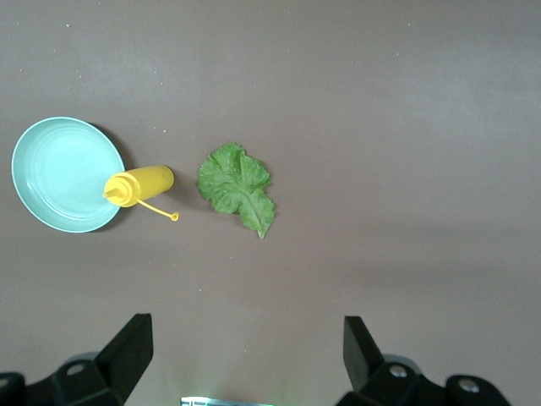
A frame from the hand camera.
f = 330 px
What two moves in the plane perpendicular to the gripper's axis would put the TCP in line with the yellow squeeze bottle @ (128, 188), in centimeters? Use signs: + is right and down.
-17.5, -5.0
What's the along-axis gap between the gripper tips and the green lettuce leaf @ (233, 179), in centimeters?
40.1
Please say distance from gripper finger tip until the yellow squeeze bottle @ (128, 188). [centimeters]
32.7
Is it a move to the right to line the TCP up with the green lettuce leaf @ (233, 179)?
no
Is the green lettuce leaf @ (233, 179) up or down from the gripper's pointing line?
up
